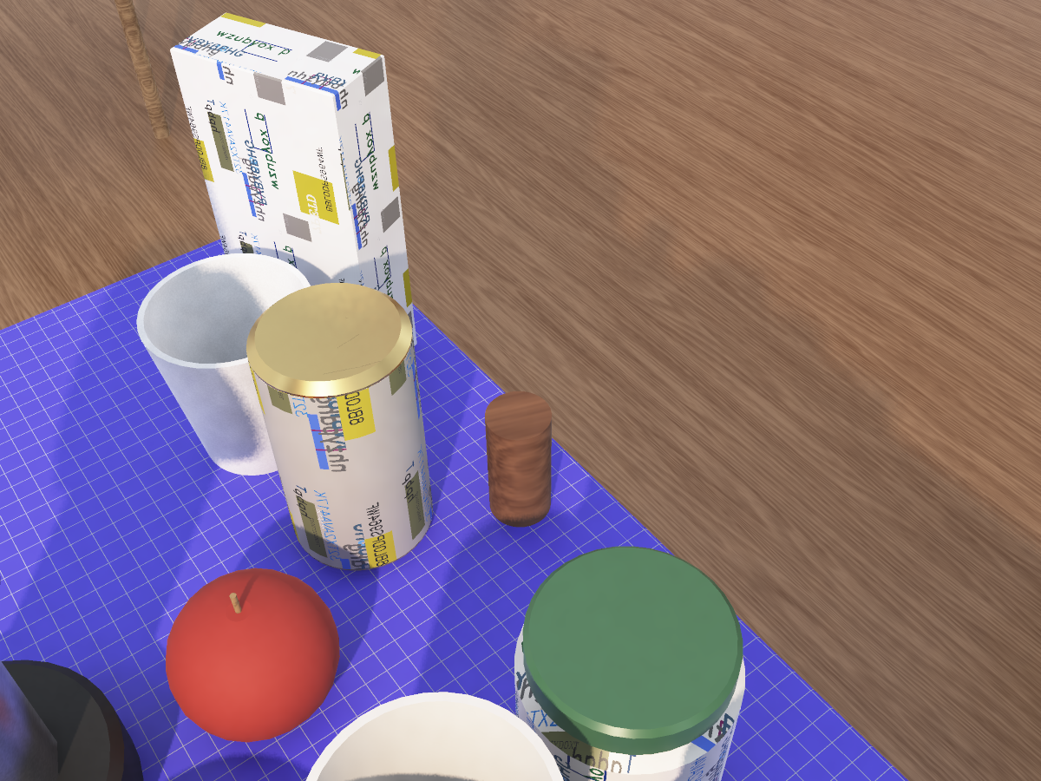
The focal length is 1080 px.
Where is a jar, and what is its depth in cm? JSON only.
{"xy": [631, 668], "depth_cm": 34.6}
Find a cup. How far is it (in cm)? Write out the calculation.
Pixel: (216, 331)
Edge pixels: (199, 438), (232, 254)
Apparent span = sqrt((232 - 199)^2 + (438 - 254)^2) = 187 px
Real span: about 9.0 cm
Distance = focal length * real span / apparent span = 1080 * 9.0 / 187 = 52.0 cm
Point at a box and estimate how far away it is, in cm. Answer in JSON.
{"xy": [297, 151], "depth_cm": 48.3}
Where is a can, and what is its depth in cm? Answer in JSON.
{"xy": [344, 422], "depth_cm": 41.9}
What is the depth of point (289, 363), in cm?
41.5
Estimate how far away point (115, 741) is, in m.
0.402
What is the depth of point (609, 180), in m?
1.834
